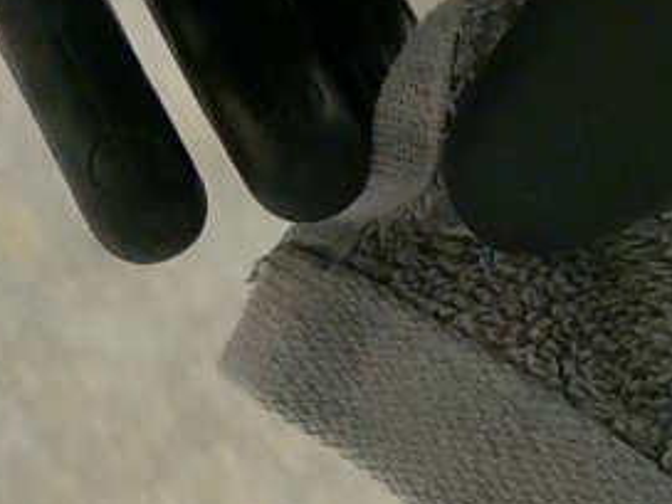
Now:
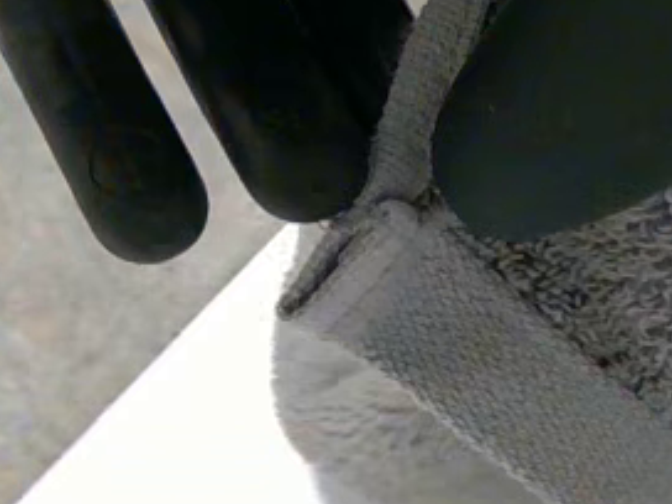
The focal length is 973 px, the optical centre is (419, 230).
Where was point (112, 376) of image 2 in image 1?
out of view
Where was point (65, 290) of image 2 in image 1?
out of view
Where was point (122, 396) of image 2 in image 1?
out of view
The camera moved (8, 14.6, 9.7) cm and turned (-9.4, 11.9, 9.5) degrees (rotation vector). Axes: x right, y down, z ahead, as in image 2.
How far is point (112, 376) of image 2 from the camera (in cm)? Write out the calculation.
In image 1: out of view, so can't triangulate
Estimated depth ≈ 60.7 cm
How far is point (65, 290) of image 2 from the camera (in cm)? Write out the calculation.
In image 1: out of view, so can't triangulate
Estimated depth ≈ 59.6 cm
